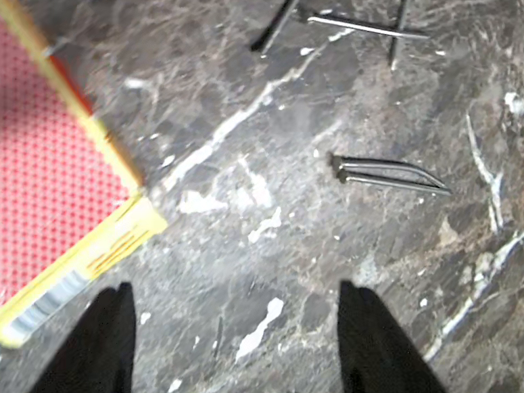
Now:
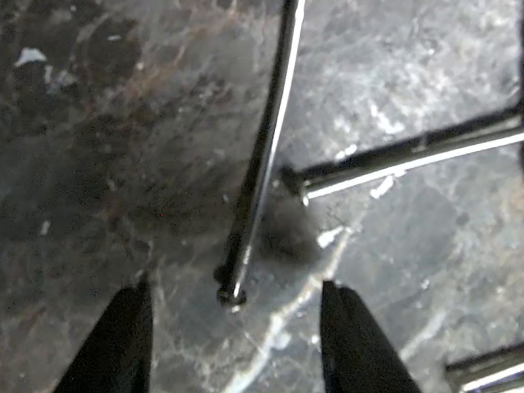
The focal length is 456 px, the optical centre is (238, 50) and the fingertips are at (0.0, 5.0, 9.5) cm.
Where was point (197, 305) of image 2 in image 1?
[237, 58]
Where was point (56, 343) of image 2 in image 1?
[162, 45]
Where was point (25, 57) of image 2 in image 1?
out of view
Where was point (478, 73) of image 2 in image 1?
[383, 3]
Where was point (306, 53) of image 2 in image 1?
out of view
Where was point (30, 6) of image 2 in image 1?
out of view
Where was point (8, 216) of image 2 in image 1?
out of view
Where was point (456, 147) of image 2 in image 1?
[370, 27]
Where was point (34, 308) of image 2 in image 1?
[162, 18]
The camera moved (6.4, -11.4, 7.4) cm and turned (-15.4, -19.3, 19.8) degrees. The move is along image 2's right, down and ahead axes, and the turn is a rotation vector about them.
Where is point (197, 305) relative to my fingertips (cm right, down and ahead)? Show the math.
Same point in image 1: (237, 58)
Lens distortion: small
Without the rotation = (237, 58) rotated by (15.4, 19.3, -19.8) degrees = (377, -97)
Disparity in y = -97 - 305 = -402 px
Pixels from centre = -97 - 50 = -147 px
Depth = (focal length * move down - pixels from centre * move ahead) / disparity = (456 * (-11.4) - (-147) * 7.4) / (-402) = (-5198.4 - (-1087.8)) / (-402) = -4110.6 / (-402) = 10.2 cm
Right of the camera ~ -0.9 cm
Down from the camera ~ 5.4 cm
From the fingertips = (right, down, depth) - fingertips = (-0.9, 5.4, 10.2) - (0.0, 5.0, 9.5) = (-0.9, 0.4, 0.7) cm
Between the fingers? yes
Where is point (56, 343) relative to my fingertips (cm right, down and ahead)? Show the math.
Same point in image 1: (162, 45)
Lens distortion: small
Without the rotation = (162, 45) rotated by (15.4, 19.3, -19.8) degrees = (296, -79)
Disparity in y = -79 - 343 = -422 px
Pixels from centre = -79 - 50 = -129 px
Depth = (focal length * move down - pixels from centre * move ahead) / disparity = (456 * (-11.4) - (-129) * 7.4) / (-422) = (-5198.4 - (-954.6)) / (-422) = -4243.8 / (-422) = 10.1 cm
Right of the camera ~ -4.0 cm
Down from the camera ~ 6.1 cm
From the fingertips = (right, down, depth) - fingertips = (-4.0, 6.1, 10.1) - (0.0, 5.0, 9.5) = (-4.0, 1.1, 0.6) cm
Between the fingers? maybe
